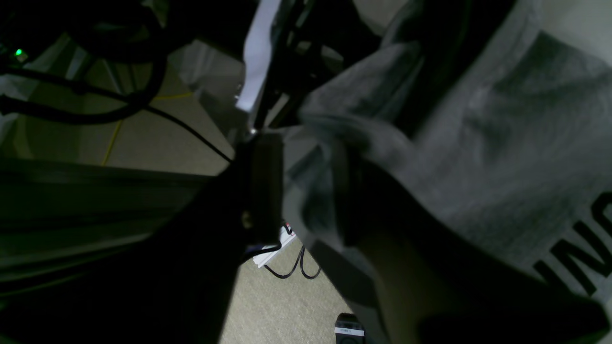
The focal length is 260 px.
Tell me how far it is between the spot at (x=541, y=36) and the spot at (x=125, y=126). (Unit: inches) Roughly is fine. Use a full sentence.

The 3D distance between the spot at (x=541, y=36) and the spot at (x=125, y=126) comes to 65 inches.

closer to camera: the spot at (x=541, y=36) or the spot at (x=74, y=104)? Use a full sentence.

Between the spot at (x=74, y=104) and the spot at (x=541, y=36), the nearer to the camera turns out to be the spot at (x=541, y=36).

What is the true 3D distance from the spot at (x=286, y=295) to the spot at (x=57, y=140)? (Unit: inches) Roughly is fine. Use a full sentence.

The distance separating the spot at (x=286, y=295) and the spot at (x=57, y=140) is roughly 63 inches.

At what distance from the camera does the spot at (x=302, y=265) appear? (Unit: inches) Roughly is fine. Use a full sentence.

Seen from the camera, the spot at (x=302, y=265) lies at a depth of 39 inches.

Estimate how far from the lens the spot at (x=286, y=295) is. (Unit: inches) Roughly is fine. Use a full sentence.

The spot at (x=286, y=295) lies at roughly 40 inches from the camera.

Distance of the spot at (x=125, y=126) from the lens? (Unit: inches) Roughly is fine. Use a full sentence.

The distance between the lens and the spot at (x=125, y=126) is 54 inches.

